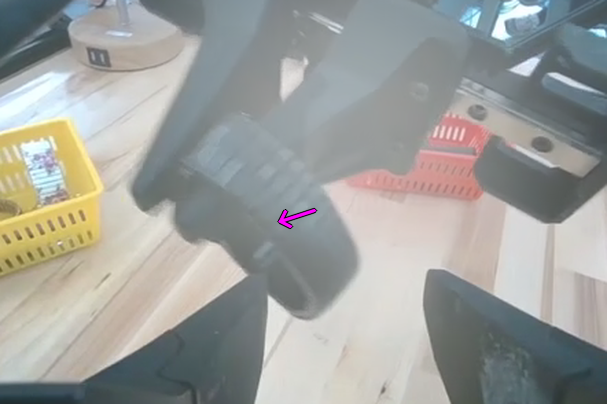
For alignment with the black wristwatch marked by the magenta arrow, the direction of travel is left.
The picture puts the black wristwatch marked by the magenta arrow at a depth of 99 mm.
